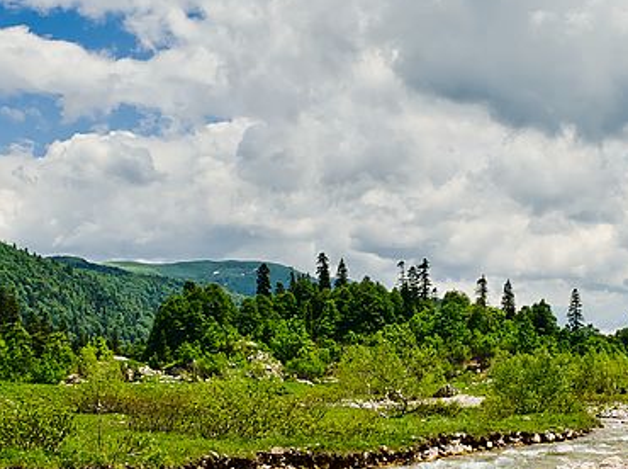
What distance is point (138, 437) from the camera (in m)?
29.1

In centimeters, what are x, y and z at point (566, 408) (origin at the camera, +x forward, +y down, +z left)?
(5403, 1363, -1960)

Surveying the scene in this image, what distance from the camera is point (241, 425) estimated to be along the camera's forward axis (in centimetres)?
3374

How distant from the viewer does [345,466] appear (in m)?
31.3

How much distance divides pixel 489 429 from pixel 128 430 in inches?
834

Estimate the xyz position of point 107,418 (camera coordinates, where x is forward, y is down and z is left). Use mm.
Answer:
(36437, 8880, 9351)

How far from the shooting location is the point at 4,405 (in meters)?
30.2

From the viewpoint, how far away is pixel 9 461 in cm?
2450

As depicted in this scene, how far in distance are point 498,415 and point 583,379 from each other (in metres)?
23.8

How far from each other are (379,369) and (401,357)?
8.36ft

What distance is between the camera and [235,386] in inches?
1478

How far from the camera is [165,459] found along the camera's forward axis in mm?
26837

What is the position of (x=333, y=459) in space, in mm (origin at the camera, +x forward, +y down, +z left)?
(31519, 9847, -858)

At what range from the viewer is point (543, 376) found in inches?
2163

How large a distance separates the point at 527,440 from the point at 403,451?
11.9m

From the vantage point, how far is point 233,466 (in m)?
28.6

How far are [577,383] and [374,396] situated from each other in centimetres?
2598
